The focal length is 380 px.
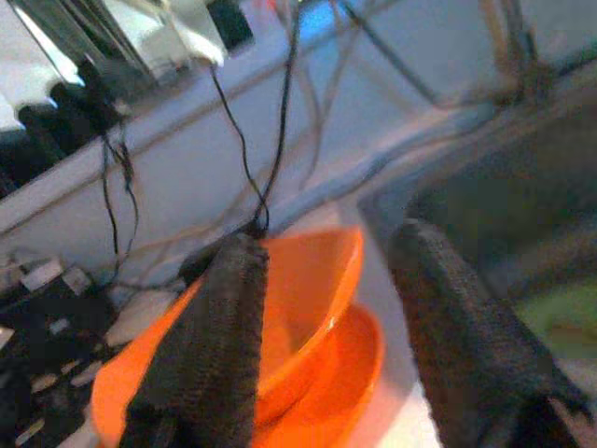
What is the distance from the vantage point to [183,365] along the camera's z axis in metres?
0.06

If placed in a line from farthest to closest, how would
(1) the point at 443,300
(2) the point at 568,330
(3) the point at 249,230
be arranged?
(3) the point at 249,230 → (2) the point at 568,330 → (1) the point at 443,300

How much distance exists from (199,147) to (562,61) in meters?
0.51

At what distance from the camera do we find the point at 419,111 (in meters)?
0.52

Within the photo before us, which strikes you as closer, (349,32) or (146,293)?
(349,32)

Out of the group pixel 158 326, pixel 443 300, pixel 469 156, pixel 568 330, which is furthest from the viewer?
pixel 469 156

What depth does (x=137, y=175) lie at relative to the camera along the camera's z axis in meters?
0.54

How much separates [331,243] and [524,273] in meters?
0.33

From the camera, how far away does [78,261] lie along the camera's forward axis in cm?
59.2

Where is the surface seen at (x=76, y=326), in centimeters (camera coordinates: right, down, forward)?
(-31.3, 13.7, 51.5)

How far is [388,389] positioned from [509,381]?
0.18 m

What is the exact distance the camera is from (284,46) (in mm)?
466

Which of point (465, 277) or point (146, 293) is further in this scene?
point (146, 293)

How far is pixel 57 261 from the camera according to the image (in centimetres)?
55.5

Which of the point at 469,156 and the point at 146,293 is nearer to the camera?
the point at 469,156

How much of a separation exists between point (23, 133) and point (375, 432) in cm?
66.1

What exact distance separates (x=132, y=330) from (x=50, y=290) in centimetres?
13.2

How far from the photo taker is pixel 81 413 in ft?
1.25

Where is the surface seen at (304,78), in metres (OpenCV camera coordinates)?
(0.004, -0.197, 0.492)

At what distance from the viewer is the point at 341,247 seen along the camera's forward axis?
255 millimetres

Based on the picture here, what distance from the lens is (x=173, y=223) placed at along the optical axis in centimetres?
56.5

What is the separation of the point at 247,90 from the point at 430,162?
0.26 m

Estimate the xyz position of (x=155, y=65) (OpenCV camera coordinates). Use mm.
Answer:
(-184, -203, 464)
